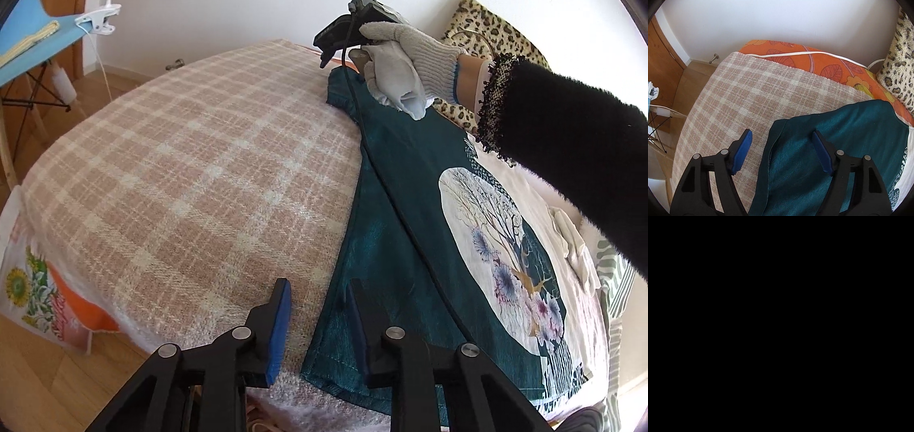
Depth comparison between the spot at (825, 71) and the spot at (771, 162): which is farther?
the spot at (825, 71)

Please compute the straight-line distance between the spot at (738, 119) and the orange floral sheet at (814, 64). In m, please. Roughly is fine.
about 0.16 metres

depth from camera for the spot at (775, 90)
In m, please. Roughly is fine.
about 0.16 metres

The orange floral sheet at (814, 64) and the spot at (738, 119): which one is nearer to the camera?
the spot at (738, 119)

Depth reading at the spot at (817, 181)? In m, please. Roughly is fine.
about 0.09 metres

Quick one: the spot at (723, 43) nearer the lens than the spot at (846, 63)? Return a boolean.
false

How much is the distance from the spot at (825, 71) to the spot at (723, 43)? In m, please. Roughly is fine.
about 0.49 metres

